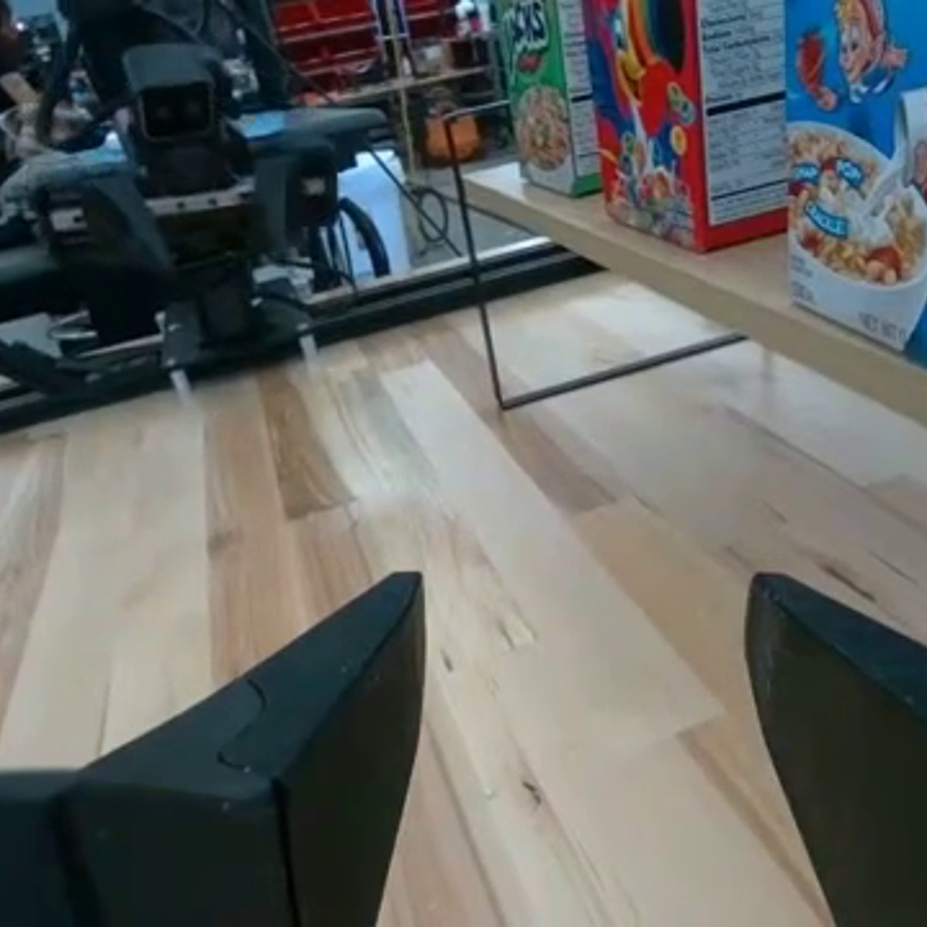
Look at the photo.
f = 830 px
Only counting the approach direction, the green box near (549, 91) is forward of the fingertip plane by 29.9 centimeters.
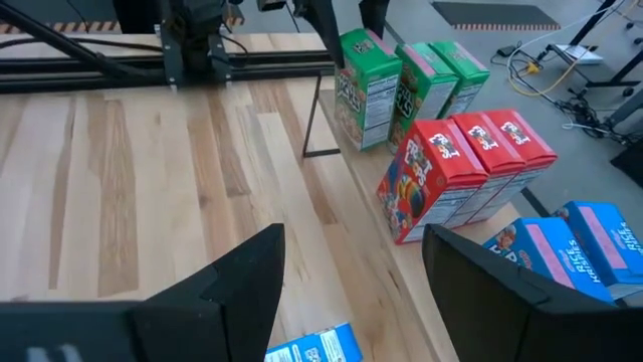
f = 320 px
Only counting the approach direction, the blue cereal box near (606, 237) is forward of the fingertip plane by 13.1 centimeters.
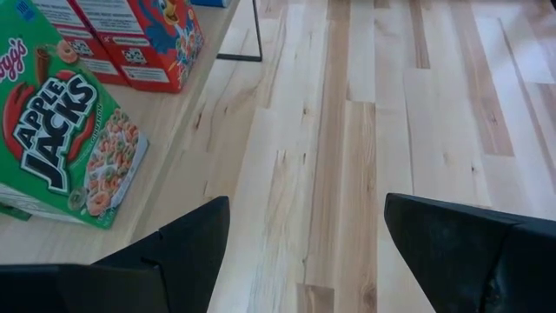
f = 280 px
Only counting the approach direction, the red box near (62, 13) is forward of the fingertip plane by 11.3 centimeters.
